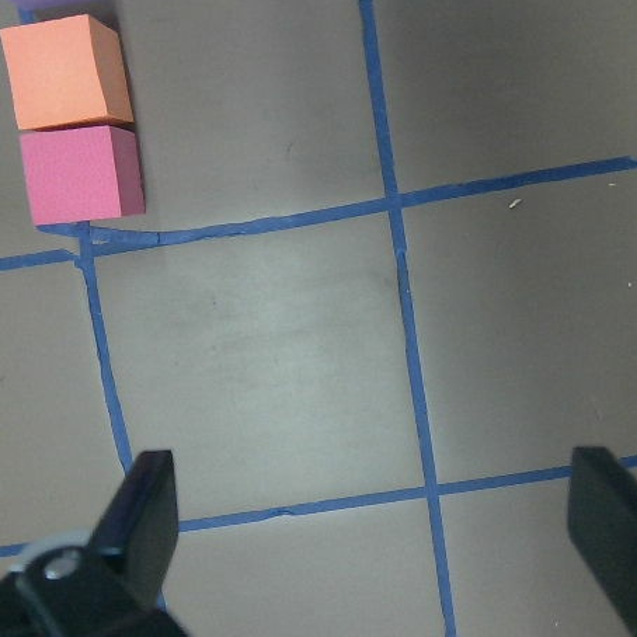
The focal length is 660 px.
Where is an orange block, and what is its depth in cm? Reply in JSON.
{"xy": [66, 65], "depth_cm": 41.8}
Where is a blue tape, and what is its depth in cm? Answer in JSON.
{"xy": [87, 265], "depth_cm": 50.3}
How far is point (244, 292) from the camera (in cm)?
50.6
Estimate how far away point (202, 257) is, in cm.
50.1
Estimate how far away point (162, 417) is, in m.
0.528
